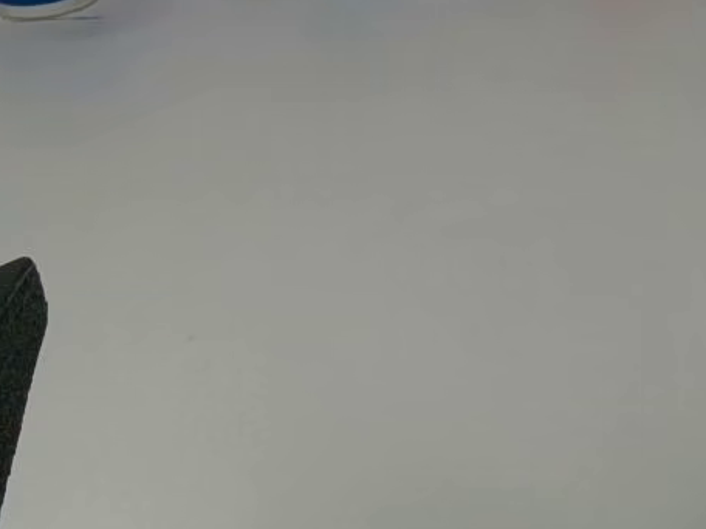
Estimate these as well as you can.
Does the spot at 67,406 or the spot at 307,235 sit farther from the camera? Measured from the camera, the farther of the spot at 67,406 and the spot at 307,235 is the spot at 307,235.
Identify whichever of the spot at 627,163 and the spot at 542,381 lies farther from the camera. For the spot at 627,163 versus the spot at 542,381, the deeper object is the spot at 627,163.
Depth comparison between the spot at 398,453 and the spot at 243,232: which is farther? Of the spot at 398,453 and the spot at 243,232, the more distant from the viewpoint is the spot at 243,232.
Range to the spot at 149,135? The scene depth at the spot at 149,135 is 42.7 centimetres.
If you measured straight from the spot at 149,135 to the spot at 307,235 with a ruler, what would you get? From the spot at 149,135 to the spot at 307,235 it is 10.5 centimetres.
